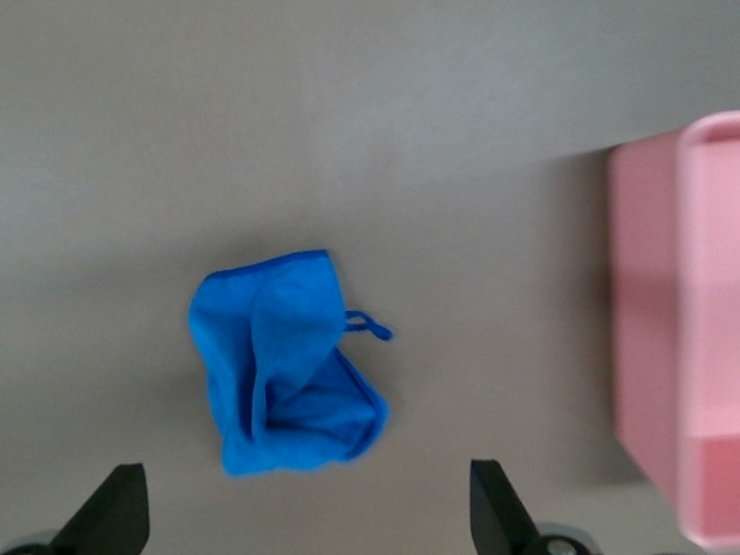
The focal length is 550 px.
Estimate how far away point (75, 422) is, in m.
0.409
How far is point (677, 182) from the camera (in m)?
0.283
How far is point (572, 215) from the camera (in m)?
0.376
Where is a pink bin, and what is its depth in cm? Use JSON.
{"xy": [713, 305], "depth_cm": 38.5}
